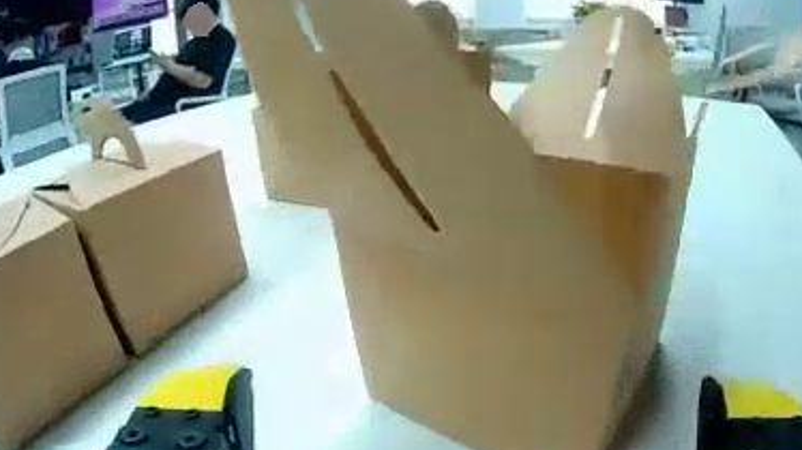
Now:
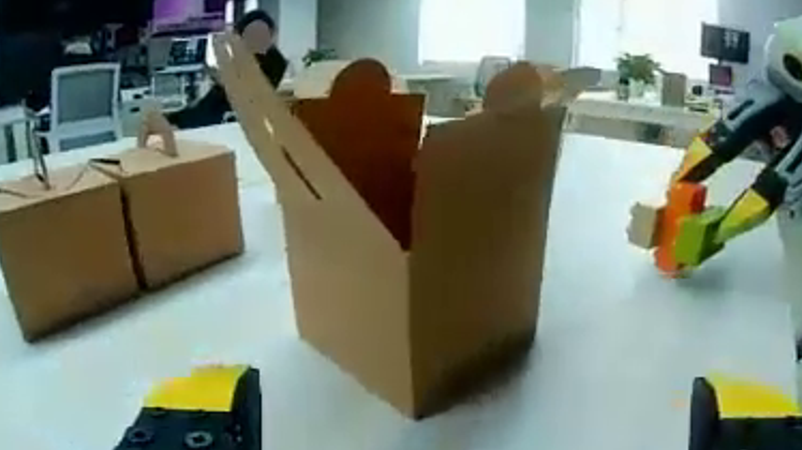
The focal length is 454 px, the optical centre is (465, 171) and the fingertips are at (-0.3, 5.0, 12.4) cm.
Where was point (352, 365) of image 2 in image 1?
[480, 436]
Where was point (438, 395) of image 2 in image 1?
out of view
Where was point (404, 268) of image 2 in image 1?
[612, 318]
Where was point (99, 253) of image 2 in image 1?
[68, 322]
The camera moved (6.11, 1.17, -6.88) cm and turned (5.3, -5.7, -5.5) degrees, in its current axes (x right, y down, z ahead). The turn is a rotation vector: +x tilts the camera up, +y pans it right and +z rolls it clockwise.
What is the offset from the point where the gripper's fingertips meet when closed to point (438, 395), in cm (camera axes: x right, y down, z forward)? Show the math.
Match in image 1: out of view, so can't triangulate
Estimated depth ≈ 18.3 cm
Right of the camera ≈ -1.2 cm
Down from the camera ≈ 9.9 cm
From the fingertips = (right, down, depth) − fingertips = (-1.2, 9.9, 18.3) − (-0.3, 5.0, 12.4) = (-0.9, 4.9, 5.9) cm
Between the fingers? no
